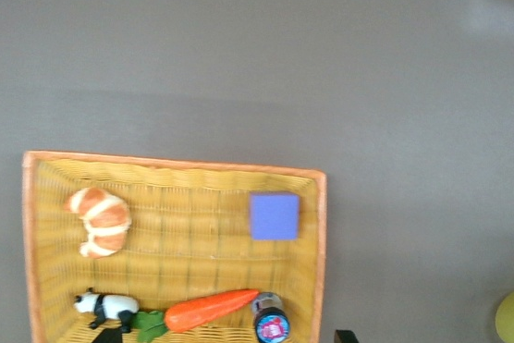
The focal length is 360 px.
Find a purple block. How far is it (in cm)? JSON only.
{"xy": [273, 209], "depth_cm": 48.3}
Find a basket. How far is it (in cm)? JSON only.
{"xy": [189, 248], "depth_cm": 54.2}
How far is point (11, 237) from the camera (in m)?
0.526
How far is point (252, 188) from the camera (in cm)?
52.9
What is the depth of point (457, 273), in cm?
58.6
